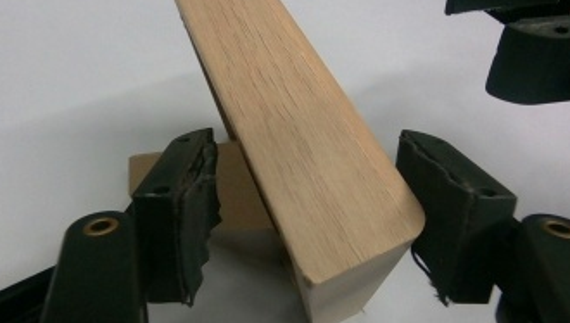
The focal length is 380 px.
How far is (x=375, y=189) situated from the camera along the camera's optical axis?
0.075 m

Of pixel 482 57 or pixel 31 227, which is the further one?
pixel 482 57

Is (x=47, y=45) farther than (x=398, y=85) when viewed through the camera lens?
No

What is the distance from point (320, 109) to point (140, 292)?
0.056 m

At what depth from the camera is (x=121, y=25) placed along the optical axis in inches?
10.27

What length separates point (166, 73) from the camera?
246 mm

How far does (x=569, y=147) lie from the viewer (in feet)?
1.086

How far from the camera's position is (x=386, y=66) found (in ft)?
1.069

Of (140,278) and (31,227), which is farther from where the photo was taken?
(31,227)

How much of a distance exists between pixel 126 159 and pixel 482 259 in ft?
0.580

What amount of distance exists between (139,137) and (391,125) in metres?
0.177

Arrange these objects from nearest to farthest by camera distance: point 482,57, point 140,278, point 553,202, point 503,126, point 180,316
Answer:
point 140,278, point 180,316, point 553,202, point 503,126, point 482,57

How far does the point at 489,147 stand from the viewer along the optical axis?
29.8cm

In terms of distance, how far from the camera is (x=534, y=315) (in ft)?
0.208

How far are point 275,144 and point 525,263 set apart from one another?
52 mm

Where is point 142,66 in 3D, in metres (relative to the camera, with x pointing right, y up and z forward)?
(-0.095, 0.063, 0.243)

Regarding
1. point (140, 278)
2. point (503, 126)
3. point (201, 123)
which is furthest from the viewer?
point (503, 126)

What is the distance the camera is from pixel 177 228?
7.1 centimetres

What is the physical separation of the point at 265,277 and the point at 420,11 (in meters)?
0.359

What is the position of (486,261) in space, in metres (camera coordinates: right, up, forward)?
(0.039, -0.019, 0.074)

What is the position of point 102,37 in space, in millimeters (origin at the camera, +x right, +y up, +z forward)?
(-125, 85, 249)

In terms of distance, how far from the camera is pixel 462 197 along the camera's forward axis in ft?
0.234

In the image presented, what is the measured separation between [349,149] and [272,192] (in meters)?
0.021
